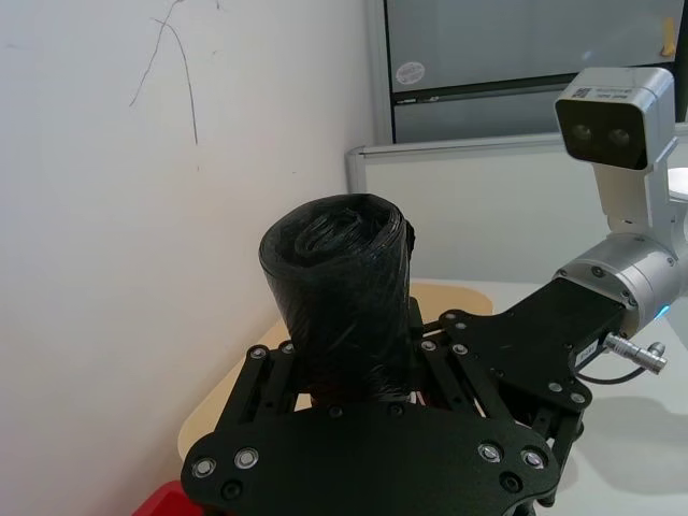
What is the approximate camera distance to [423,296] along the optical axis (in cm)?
60.5

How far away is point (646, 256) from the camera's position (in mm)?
247

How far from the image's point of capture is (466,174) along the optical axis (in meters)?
0.792

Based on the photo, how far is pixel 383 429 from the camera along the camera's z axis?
0.362 feet

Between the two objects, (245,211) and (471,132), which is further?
(471,132)

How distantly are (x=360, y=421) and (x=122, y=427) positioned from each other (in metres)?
0.305

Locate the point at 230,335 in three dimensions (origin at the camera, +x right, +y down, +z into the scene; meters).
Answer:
(-0.129, 0.087, 0.483)

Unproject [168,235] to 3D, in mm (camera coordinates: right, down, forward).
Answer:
(-157, -21, 378)

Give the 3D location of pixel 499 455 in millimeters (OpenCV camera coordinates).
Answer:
(39, 48, 104)

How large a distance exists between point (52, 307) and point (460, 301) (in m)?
0.458

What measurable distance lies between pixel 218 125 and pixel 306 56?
0.831 feet

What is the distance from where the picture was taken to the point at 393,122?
0.964 m

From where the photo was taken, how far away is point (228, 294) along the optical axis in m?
0.474

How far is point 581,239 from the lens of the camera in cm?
78.5

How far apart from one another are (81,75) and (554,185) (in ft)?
2.416

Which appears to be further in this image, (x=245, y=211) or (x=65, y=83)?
(x=245, y=211)

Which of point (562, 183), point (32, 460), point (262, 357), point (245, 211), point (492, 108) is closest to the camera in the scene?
point (262, 357)

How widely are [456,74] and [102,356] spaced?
0.850 metres

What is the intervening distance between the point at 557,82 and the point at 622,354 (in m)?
0.809

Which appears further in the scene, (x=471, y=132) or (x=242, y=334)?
(x=471, y=132)

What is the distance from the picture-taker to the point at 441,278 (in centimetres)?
87.9

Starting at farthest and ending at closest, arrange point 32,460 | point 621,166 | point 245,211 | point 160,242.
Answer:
1. point 245,211
2. point 160,242
3. point 32,460
4. point 621,166

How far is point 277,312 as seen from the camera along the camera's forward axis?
589 mm
